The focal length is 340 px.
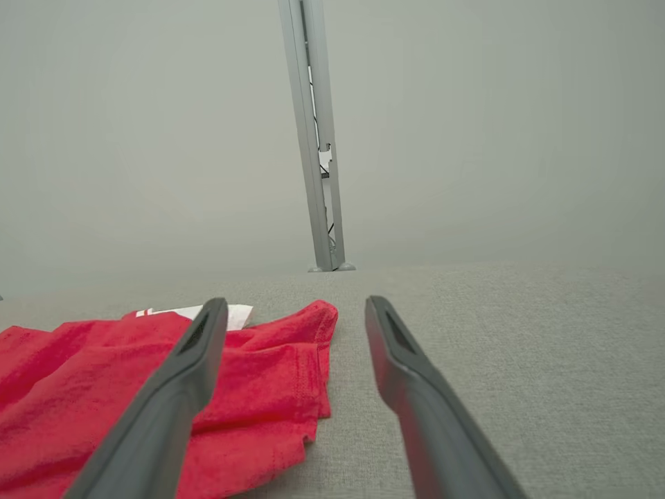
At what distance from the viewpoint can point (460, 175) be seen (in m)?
0.661

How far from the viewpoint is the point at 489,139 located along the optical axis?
63.2cm

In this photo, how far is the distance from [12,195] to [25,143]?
0.145m

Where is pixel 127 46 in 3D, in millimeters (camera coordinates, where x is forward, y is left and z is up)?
(575, 373, 372)

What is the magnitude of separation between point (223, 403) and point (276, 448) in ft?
0.153

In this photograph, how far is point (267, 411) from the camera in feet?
0.712

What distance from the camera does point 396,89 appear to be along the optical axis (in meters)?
0.605

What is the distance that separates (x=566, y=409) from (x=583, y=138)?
0.556m

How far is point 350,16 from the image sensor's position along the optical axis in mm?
561

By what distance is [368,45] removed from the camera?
57.8 centimetres

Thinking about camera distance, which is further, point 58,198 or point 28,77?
point 58,198

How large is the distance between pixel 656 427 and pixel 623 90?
583 mm

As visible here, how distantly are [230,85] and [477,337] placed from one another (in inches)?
22.35

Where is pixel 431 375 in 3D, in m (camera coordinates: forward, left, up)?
(0.079, -0.022, -0.028)

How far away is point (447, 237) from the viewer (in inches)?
28.07

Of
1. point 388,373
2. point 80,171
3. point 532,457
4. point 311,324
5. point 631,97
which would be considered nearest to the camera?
point 388,373

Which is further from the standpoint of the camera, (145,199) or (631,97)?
(145,199)

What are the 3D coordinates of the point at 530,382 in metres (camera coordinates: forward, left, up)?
(0.254, -0.136, -0.093)

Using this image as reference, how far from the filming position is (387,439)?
22.0 centimetres

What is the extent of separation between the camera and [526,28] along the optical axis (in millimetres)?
558

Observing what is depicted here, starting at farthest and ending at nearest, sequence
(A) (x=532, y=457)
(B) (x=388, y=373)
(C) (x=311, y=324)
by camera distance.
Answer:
(C) (x=311, y=324) → (A) (x=532, y=457) → (B) (x=388, y=373)

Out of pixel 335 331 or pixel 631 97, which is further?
pixel 631 97

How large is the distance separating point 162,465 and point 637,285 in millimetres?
453
